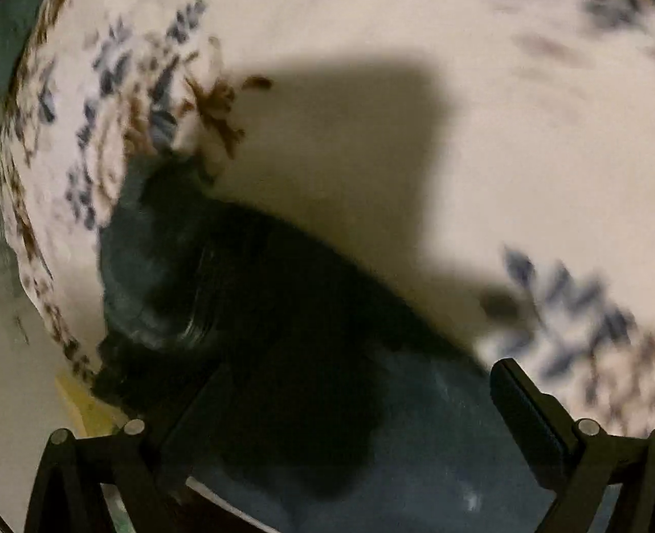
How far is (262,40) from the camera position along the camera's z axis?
146 mm

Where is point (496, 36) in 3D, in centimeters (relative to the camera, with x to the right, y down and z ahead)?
(7.8, -11.3, 10.5)

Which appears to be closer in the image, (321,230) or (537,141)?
(537,141)

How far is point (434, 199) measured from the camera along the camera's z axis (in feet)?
0.44

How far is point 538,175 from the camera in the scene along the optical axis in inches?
4.52

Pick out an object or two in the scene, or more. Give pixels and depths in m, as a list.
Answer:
- floral bedspread [536, 136]: 0.111 m

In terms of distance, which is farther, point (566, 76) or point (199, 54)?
point (199, 54)

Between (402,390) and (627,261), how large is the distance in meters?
0.14

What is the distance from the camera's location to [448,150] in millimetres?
128

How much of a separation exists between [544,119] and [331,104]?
0.10 meters

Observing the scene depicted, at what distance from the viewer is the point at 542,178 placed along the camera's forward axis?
114mm

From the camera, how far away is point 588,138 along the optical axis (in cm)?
10.0

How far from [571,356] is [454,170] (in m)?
0.12

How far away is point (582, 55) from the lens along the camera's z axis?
0.291 ft

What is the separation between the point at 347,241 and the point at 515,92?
11.2 centimetres

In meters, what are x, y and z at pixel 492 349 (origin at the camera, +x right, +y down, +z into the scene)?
(0.084, 0.043, 0.141)

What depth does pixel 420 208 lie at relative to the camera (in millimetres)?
138
